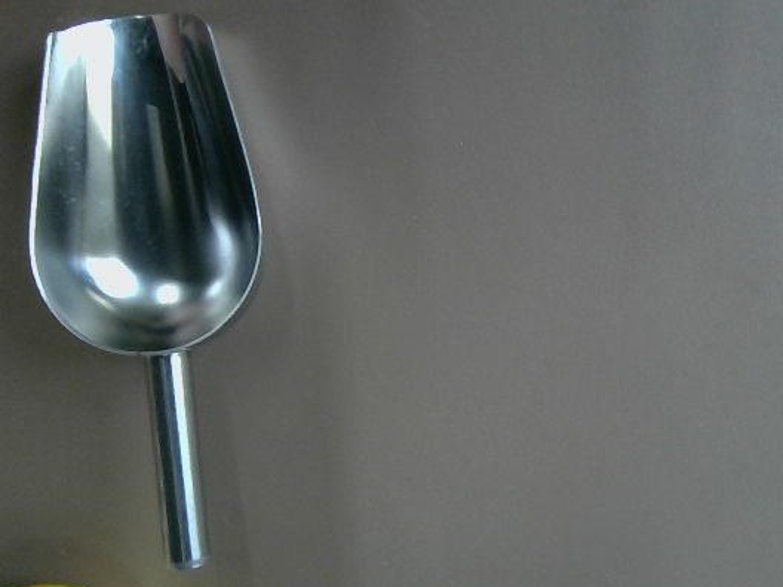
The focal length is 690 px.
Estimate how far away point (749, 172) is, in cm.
32.0
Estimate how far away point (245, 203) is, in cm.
29.3
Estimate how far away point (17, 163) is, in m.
0.317
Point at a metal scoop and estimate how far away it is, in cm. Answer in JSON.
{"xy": [146, 218], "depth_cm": 30.0}
